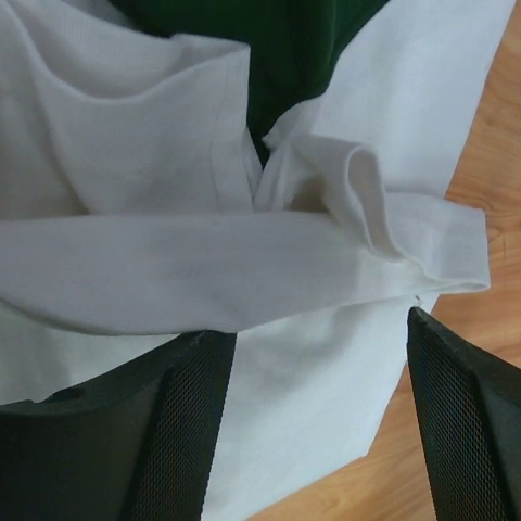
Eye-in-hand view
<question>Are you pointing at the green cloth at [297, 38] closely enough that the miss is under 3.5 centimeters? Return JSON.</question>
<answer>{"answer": false}</answer>
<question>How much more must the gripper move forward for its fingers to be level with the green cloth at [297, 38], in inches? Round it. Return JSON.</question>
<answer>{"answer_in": 2}</answer>
